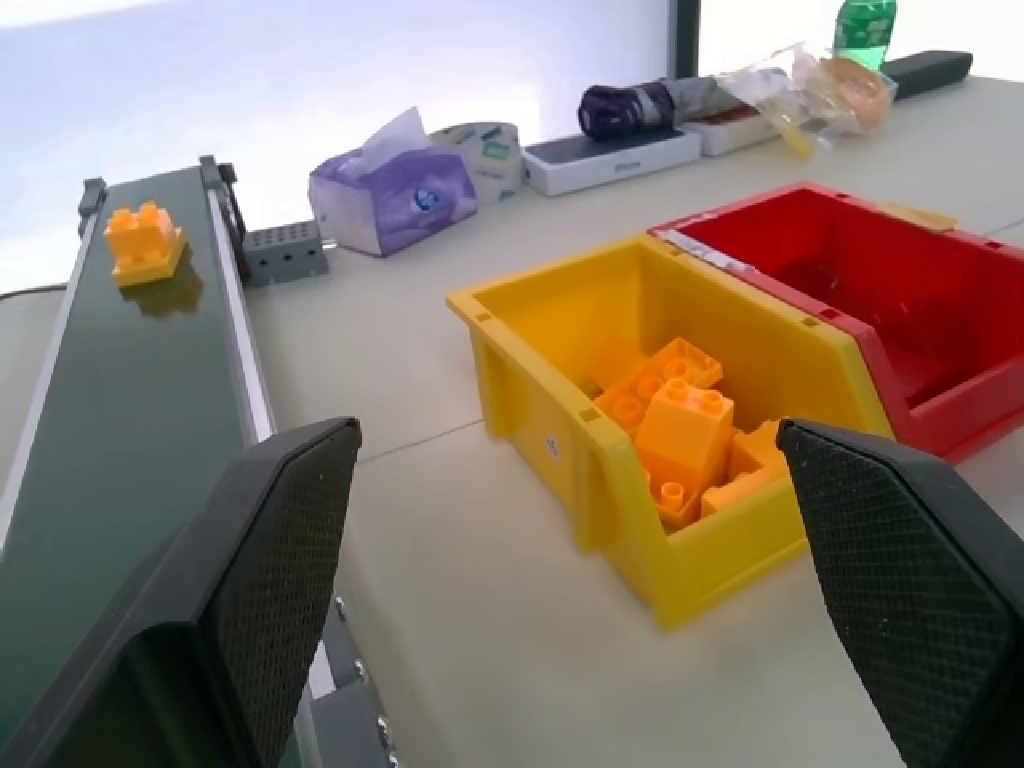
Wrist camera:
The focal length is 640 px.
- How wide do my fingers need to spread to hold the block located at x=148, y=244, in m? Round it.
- 0.05 metres
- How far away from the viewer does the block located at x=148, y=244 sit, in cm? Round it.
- 39 centimetres
